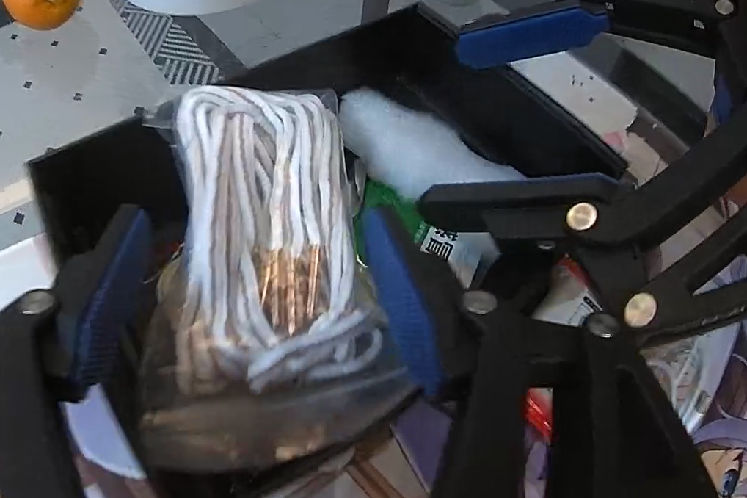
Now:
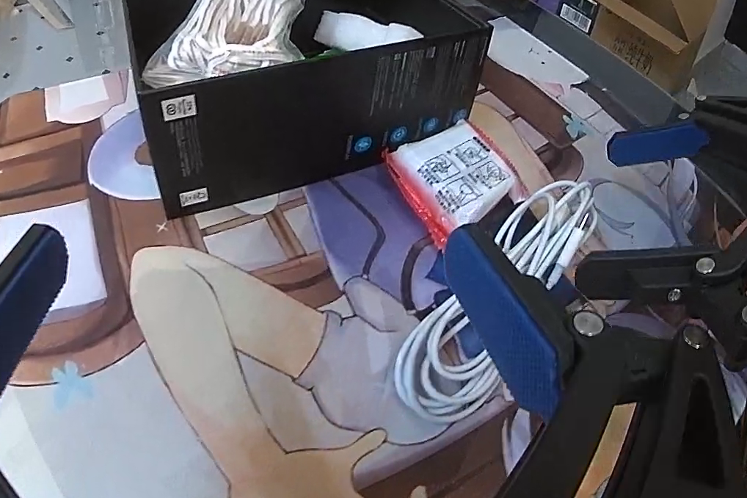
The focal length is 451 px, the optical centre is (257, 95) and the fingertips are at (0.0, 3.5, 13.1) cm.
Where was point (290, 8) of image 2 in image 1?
[338, 171]
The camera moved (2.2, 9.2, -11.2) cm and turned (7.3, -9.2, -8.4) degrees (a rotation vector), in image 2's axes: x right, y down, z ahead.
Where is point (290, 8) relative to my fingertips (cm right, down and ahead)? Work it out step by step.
Same point in image 1: (338, 171)
Lens distortion: small
Corrected for the turn = (338, 171) rotated by (-7.3, 9.2, 8.4) degrees = (402, 254)
Parallax in y = 254 - 8 = 246 px
Pixels from centre = 254 - 95 = 159 px
Depth = (focal length * move down - pixels from centre * move ahead) / parallax = (451 * 9.2 - 159 * (-11.2)) / 246 = (4149.2 - (-1780.8)) / 246 = 5930 / 246 = 24.1 cm
Right of the camera = (x - centre x) * depth / focal length = (290 - 257) * 24.1 / 451 = 1.8 cm
Down from the camera = (y - centre y) * depth / focal length = (8 - 95) * 24.1 / 451 = -4.6 cm
Offset = (right, down, depth) - fingertips = (1.8, -4.6, 24.1) - (0.0, 3.5, 13.1) = (1.8, -8.1, 11.0) cm
Would closing now pinch that exact spot? no
